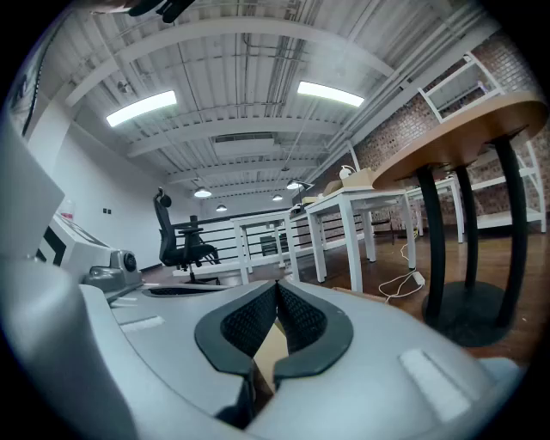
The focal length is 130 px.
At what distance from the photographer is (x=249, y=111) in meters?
2.248

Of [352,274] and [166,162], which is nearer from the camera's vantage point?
[352,274]

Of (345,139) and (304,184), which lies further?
(345,139)

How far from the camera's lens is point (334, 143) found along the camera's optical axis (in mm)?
3260

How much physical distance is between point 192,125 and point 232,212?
428.9 cm

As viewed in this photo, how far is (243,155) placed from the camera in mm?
3383

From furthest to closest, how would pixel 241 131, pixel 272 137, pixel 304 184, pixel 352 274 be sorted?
1. pixel 272 137
2. pixel 241 131
3. pixel 304 184
4. pixel 352 274

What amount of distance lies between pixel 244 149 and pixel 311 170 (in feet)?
11.193

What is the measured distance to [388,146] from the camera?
2.049 m

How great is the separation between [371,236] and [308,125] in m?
2.834

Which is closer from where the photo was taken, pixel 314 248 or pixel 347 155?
pixel 314 248

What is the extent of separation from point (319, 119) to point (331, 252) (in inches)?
124.39

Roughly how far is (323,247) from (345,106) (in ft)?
10.760

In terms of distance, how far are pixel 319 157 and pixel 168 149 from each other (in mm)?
5157

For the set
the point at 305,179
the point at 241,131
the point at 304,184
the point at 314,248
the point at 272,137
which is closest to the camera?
the point at 314,248

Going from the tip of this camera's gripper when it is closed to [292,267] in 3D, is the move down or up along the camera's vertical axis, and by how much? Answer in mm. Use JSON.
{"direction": "down", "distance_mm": 457}

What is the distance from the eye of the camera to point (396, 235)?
211.2cm

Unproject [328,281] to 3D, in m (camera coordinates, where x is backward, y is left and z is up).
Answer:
(-1.149, -0.512, -0.625)

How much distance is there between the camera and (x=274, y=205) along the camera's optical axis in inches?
253.02

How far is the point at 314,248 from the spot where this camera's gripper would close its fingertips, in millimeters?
1166

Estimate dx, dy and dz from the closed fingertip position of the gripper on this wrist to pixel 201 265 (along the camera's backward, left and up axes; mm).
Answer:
(-1233, 866, -498)

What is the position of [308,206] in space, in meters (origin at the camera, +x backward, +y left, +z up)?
(-1.206, -0.300, 0.106)

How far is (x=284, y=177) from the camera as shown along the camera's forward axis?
6.086 metres

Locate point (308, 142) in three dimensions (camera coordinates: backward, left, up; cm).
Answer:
(-360.2, -99.9, 233.2)

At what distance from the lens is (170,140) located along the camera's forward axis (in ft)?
6.846

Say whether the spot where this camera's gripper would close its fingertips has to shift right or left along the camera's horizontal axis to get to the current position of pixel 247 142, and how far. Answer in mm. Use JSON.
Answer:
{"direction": "left", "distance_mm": 704}

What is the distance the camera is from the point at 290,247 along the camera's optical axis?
50.00 inches
